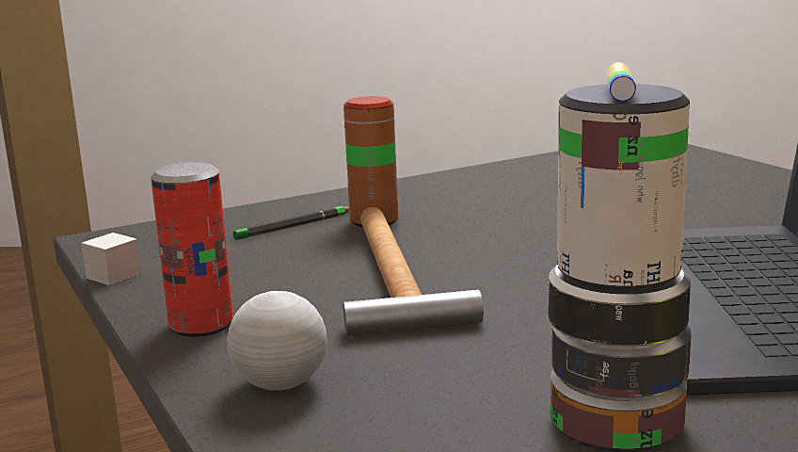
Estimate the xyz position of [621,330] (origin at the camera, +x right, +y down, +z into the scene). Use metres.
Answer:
(0.129, 0.060, 0.571)

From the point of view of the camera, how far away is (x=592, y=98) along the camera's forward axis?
22.03 inches

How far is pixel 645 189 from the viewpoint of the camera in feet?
1.805

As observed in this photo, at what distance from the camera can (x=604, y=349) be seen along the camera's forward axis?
1.918ft

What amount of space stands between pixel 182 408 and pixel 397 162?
296.3 cm

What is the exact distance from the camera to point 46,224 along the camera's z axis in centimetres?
188.1

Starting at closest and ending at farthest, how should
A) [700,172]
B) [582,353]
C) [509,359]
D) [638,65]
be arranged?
[582,353]
[509,359]
[700,172]
[638,65]

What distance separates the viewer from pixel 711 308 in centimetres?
78.0

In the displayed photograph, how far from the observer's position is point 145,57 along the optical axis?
144.39 inches

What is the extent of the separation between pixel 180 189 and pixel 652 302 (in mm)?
372

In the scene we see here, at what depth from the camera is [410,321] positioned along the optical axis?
2.562 ft

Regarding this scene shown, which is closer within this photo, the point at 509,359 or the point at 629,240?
the point at 629,240

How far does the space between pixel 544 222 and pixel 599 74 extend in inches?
96.86

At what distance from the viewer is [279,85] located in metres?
3.608

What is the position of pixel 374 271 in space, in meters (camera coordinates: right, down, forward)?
(-0.023, 0.043, 0.925)

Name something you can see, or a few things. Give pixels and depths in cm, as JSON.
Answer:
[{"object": "block", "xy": [111, 258], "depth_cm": 91.3}]

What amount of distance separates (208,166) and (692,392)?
402mm

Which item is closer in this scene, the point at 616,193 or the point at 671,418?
the point at 616,193
